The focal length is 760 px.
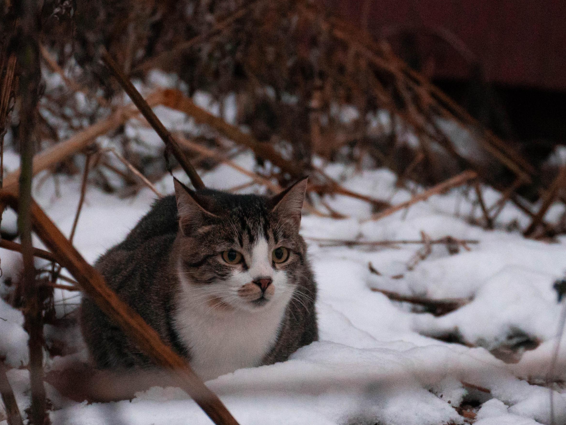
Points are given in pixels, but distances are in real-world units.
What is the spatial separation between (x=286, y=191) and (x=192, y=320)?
0.50m

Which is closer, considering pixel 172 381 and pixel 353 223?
pixel 172 381

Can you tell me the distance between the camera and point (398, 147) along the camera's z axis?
5.11 m

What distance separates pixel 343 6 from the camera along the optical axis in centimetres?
667

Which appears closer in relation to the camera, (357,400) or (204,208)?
(357,400)

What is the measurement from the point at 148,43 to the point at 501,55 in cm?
378

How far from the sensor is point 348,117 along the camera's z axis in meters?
5.49

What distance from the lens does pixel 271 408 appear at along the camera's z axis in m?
1.86

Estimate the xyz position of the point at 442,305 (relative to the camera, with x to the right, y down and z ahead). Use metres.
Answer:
(0.65, 0.38, 3.09)

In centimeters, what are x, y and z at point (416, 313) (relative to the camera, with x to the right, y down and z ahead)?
(53, 40, 302)

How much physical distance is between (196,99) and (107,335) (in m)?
3.17

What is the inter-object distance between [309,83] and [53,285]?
6.43 feet

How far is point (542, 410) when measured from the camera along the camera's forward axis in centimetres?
214

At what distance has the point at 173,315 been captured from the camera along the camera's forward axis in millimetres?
2379

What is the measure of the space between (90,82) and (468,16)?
570 centimetres

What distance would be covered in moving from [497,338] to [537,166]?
3555 mm

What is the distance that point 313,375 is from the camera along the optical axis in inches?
79.9

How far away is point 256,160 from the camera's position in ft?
10.6

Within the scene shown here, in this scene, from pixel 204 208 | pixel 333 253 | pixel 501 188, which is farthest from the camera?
pixel 501 188

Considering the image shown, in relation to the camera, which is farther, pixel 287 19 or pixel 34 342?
pixel 287 19

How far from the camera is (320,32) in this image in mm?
3913

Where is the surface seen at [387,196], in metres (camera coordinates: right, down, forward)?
(0.59, -0.09, 4.35)

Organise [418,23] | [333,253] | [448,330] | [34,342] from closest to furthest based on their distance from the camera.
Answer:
[34,342], [448,330], [333,253], [418,23]
